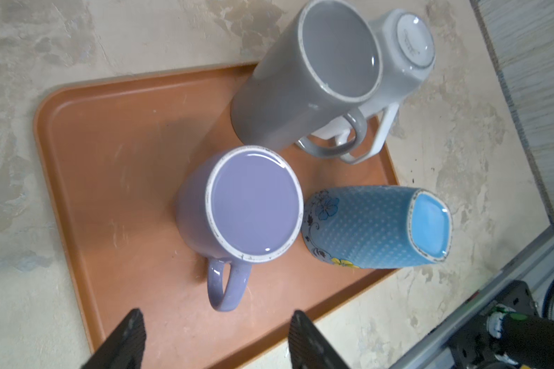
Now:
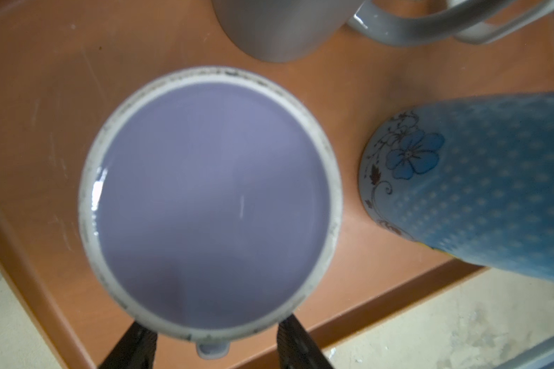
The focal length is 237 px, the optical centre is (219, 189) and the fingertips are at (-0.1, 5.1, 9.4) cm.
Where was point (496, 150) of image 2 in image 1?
[361, 207]
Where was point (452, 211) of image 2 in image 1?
[345, 233]
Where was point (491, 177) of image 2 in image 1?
[361, 218]
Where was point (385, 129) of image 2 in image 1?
[313, 197]
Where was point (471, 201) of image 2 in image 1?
[356, 230]
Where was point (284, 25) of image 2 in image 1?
[271, 137]
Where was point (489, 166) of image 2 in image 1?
[359, 213]
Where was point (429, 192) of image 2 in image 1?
[335, 224]
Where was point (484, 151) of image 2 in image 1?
[357, 208]
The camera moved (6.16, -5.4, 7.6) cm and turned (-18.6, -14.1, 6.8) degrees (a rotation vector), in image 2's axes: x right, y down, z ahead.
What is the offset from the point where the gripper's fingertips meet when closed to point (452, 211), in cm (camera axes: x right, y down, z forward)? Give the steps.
Same point in image 1: (345, 233)
Lens distortion: small
With the camera's turn undone = (345, 233) rotated by (18.6, 14.1, -6.8) degrees = (434, 134)
Parallax in y = 134 - 211 = -77 px
Pixels from centre = 134 - 189 = -55 px
Depth = (focal length * move down - pixels from centre * move ahead) / parallax = (237 * (-5.4) - (-55) * 7.6) / (-77) = (-1279.8 - (-418)) / (-77) = -861.8 / (-77) = 11.2 cm
Right of the camera = (x - centre x) * depth / focal length = (452 - 219) * 11.2 / 237 = 11.0 cm
Down from the camera = (y - centre y) * depth / focal length = (211 - 189) * 11.2 / 237 = 1.0 cm
From the fingertips = (right, down, depth) - fingertips = (11.0, 1.0, 11.2) - (-0.1, 5.1, 9.4) = (11.1, -4.1, 1.8) cm
Between the fingers? no
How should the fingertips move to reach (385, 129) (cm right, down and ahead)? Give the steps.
Same point in image 1: (313, 197)
Lens distortion: small, but non-square pixels can throw off triangulation
Depth: about 14.5 cm
Right of the camera: about 10.2 cm
Down from the camera: about -3.4 cm
From the fingertips = (right, down, depth) - fingertips = (10.2, -3.4, 14.5) - (-0.1, 5.1, 9.4) = (10.3, -8.5, 5.1) cm
Between the fingers? no
